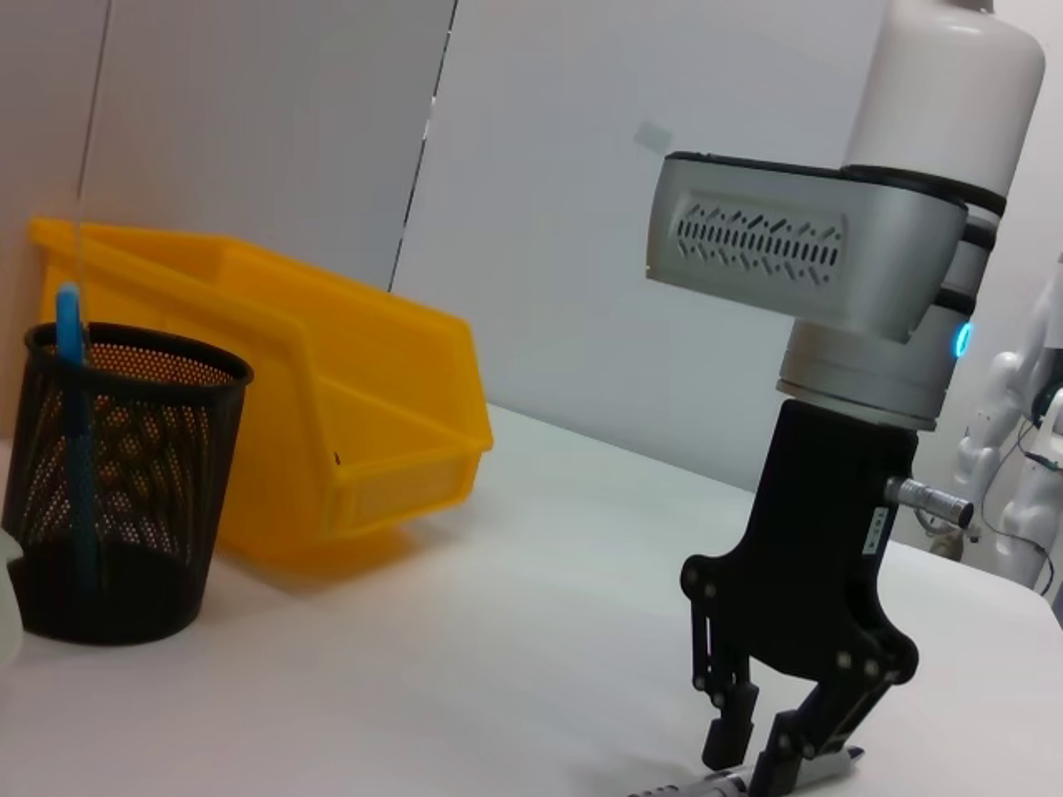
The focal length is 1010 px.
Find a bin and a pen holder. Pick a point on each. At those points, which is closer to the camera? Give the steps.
Bin: pixel (384, 417), depth ~ 57.1 cm
Pen holder: pixel (117, 482), depth ~ 36.9 cm
Compare the depths: 36.9 < 57.1
Closer: pen holder
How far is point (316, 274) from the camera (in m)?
0.59
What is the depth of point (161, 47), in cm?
56.1
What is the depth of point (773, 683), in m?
0.50
